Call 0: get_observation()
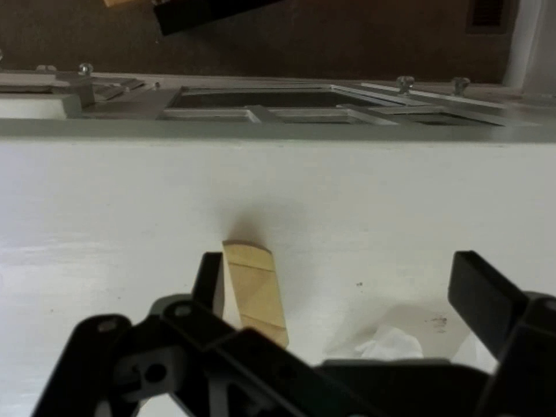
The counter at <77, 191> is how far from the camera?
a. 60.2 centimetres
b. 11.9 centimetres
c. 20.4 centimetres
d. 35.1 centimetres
c.
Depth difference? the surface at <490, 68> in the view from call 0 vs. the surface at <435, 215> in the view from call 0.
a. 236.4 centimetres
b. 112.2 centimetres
b.
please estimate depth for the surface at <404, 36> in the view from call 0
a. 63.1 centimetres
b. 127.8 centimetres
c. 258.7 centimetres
b.
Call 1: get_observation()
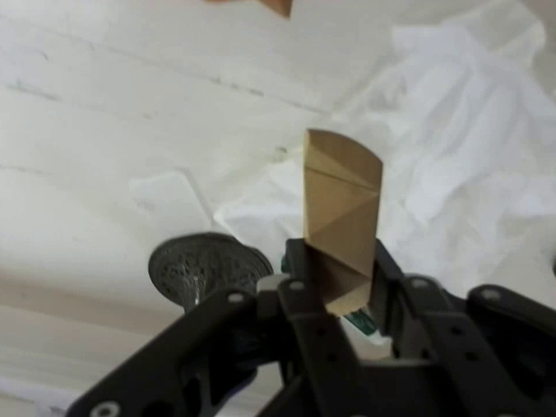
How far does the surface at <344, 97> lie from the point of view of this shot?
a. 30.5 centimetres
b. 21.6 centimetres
b.
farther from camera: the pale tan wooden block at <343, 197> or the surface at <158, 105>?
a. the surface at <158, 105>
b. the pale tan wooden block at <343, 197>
a.
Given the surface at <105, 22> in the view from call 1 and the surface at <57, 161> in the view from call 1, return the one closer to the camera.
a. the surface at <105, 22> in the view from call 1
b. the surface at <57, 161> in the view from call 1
a.
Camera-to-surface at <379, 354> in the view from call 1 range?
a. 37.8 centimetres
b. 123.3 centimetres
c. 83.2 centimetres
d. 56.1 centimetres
a.
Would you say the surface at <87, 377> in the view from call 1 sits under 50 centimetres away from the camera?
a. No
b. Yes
b.
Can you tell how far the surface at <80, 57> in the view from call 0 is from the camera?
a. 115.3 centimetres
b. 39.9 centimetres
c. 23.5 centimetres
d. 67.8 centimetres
a.
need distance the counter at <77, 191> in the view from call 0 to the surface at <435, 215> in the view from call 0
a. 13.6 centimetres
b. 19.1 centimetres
b.
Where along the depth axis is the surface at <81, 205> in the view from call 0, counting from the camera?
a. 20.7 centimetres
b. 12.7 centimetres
a.
